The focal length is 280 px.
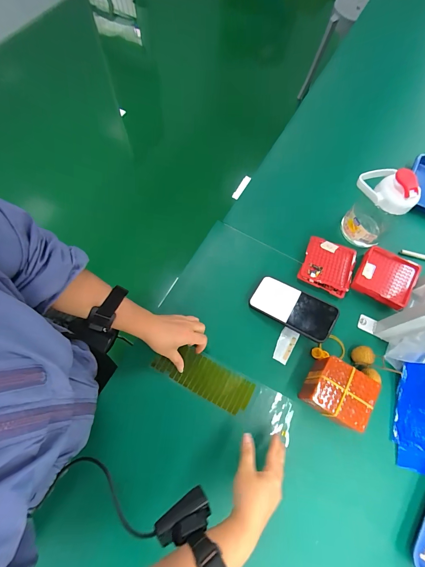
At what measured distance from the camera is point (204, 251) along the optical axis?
57.3cm

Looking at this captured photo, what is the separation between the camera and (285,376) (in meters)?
0.51

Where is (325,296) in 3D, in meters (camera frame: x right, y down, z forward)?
(0.228, 0.025, 0.556)

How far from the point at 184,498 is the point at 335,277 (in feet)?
1.53

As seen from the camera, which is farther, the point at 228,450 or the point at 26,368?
the point at 228,450

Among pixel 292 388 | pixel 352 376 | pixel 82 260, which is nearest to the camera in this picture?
pixel 82 260

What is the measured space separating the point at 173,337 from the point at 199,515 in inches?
9.09

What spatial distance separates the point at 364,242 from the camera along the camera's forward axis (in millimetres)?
584

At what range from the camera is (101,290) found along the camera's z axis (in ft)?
1.35

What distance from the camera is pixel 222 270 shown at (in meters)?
0.57

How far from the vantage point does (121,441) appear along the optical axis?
1.586ft

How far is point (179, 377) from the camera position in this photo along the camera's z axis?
499 millimetres

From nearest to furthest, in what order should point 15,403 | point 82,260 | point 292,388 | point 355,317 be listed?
point 15,403 → point 82,260 → point 292,388 → point 355,317

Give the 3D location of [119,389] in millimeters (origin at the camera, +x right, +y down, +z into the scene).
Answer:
(-170, 192, 502)

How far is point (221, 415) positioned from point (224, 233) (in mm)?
356

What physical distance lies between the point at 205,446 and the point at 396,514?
0.32m

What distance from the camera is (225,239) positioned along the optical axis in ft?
1.89

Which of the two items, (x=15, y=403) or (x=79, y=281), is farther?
(x=79, y=281)

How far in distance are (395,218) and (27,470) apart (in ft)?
2.54

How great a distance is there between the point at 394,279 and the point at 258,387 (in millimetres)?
356

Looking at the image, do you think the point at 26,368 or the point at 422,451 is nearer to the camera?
the point at 26,368

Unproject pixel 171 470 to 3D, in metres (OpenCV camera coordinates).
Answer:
(-0.070, 0.319, 0.470)

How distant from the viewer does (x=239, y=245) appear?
57.1 cm
